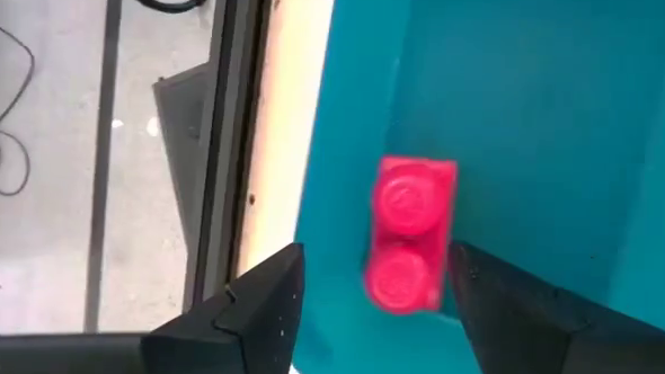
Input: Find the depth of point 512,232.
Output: 0.153 metres.
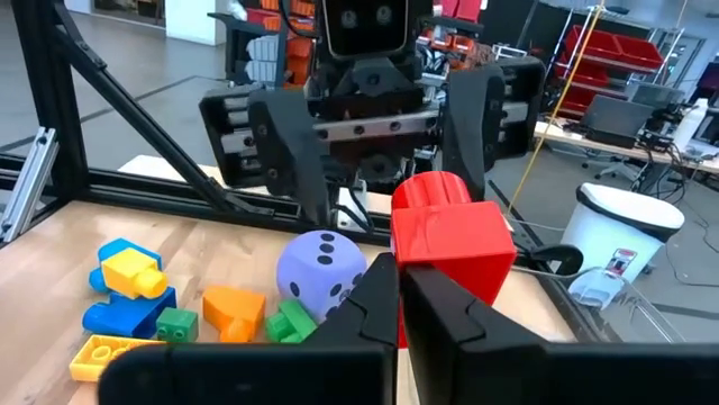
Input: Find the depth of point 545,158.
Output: 4.168 metres.
